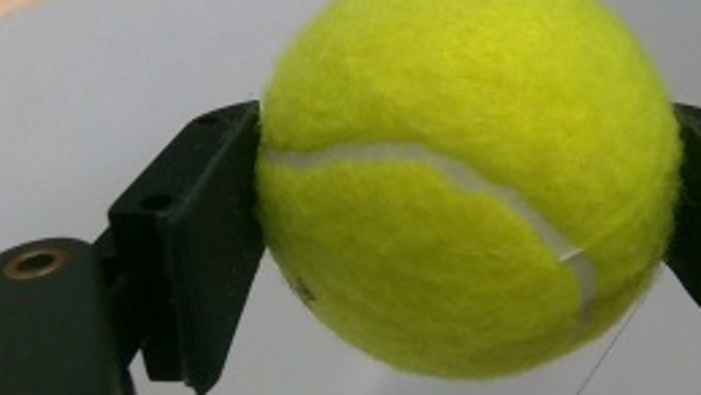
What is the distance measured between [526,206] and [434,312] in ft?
0.067

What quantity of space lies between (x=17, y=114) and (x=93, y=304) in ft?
0.730

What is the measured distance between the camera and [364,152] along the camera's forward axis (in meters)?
0.082

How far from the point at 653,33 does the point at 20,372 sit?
37.5cm

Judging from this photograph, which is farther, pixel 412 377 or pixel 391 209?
pixel 412 377

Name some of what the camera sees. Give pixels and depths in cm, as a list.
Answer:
- yellow-green tennis ball [466,158]: 7.7 cm

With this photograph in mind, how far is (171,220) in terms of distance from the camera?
0.252 feet

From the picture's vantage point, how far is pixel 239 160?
0.320 ft

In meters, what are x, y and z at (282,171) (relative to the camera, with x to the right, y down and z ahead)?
(-0.010, -0.004, 0.094)

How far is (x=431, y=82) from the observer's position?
0.078 metres

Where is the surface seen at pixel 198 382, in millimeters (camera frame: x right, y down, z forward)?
(-21, 26, 86)

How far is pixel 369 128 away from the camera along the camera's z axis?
82 millimetres

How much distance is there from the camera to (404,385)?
0.199 m

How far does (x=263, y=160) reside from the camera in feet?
0.330

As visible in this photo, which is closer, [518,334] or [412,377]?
[518,334]

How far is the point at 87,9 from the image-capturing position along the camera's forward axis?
0.995ft

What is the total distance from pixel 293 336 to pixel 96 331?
146mm
